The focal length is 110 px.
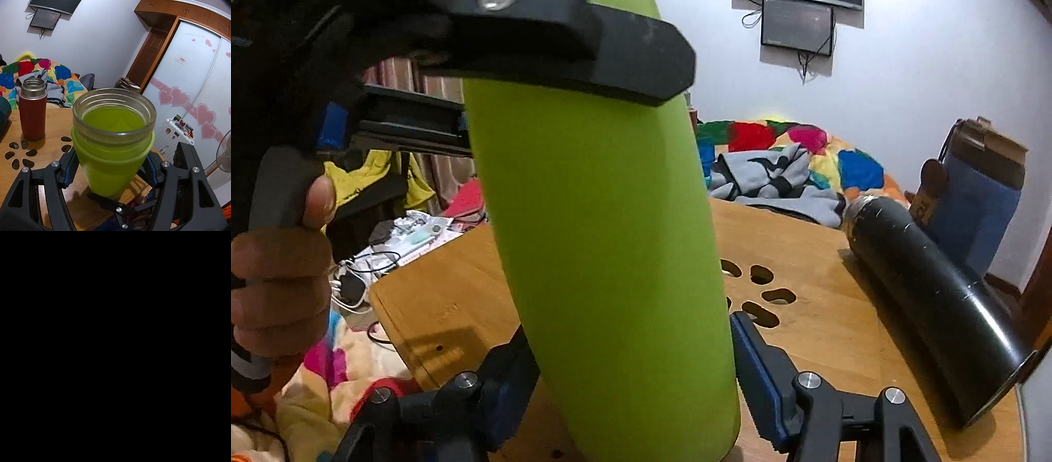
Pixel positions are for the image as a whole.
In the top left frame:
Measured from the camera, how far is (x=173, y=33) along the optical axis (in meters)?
1.119

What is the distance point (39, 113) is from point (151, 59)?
249.3cm

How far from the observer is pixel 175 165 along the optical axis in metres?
0.133

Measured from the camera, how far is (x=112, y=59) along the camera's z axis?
2151mm

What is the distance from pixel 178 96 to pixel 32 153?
1.506m

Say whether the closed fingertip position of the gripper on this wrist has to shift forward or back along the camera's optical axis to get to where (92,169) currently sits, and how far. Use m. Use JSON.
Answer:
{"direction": "back", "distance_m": 0.057}

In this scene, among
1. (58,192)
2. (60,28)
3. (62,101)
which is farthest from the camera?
(60,28)

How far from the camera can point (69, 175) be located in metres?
0.070

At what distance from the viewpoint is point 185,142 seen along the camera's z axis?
0.786m

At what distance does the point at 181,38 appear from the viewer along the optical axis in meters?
1.075

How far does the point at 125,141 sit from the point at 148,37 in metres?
2.895

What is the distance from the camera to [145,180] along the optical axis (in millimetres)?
175

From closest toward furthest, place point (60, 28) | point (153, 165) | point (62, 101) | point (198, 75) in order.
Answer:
point (153, 165), point (62, 101), point (198, 75), point (60, 28)

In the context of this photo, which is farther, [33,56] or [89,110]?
[33,56]

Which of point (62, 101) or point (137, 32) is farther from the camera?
point (137, 32)

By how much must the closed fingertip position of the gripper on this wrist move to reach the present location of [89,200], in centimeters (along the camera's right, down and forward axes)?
(-4.0, 11.9, 1.9)

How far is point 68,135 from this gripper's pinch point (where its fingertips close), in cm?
17.6

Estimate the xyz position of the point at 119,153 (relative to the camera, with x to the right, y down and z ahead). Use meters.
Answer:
(0.002, 0.022, 0.062)

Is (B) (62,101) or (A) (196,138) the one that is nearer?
(B) (62,101)

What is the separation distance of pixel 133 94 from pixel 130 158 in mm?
50

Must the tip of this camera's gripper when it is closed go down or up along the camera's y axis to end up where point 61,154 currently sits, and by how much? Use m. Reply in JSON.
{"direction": "down", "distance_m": 0.051}

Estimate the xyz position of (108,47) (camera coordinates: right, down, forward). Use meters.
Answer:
(-0.134, -1.365, 1.869)

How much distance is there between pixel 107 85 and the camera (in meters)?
2.559

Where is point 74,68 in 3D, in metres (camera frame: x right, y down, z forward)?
(-0.753, -0.867, 1.776)

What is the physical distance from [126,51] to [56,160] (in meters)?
2.577

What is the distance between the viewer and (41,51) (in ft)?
3.909

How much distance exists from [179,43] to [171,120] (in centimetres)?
117.7
